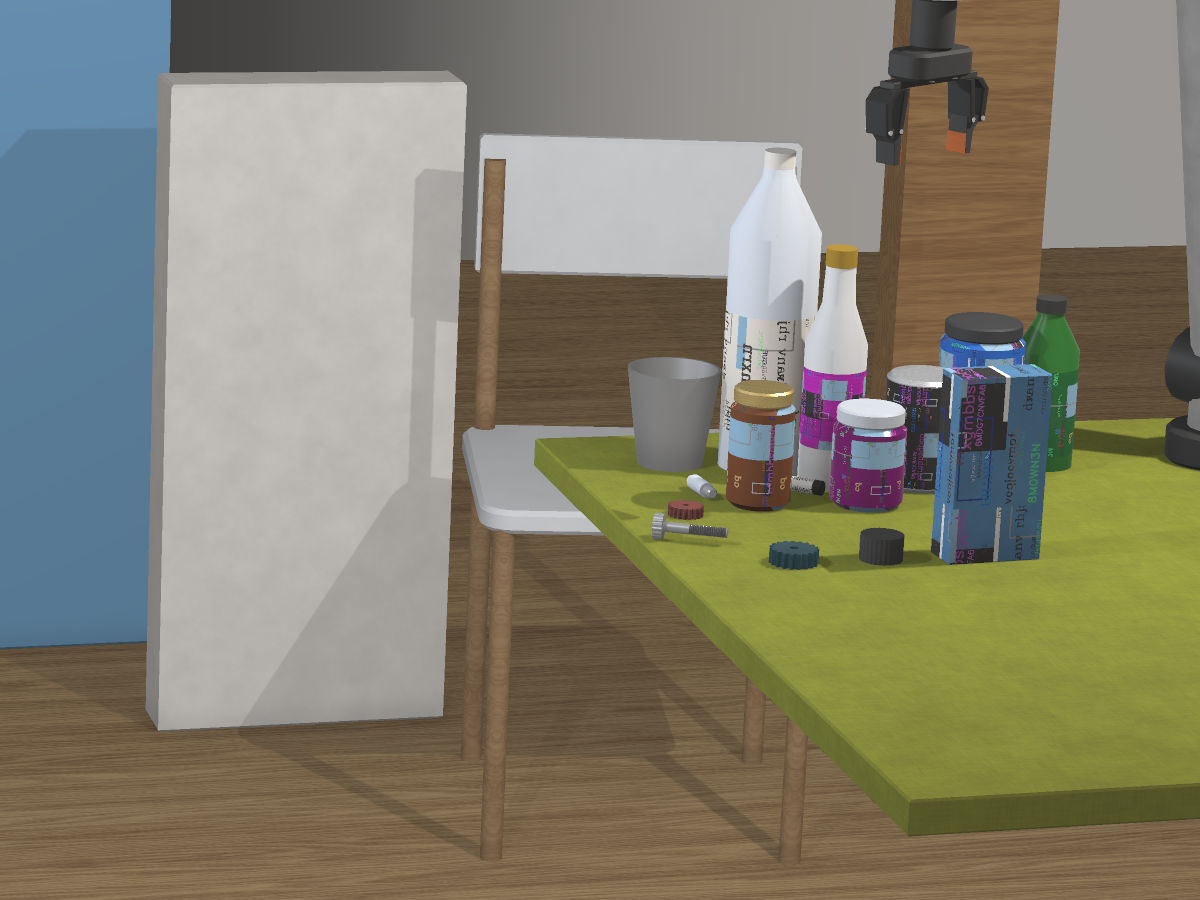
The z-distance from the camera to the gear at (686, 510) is 4.13 m.
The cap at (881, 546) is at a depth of 4.01 m.
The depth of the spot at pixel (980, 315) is 4.34 m.
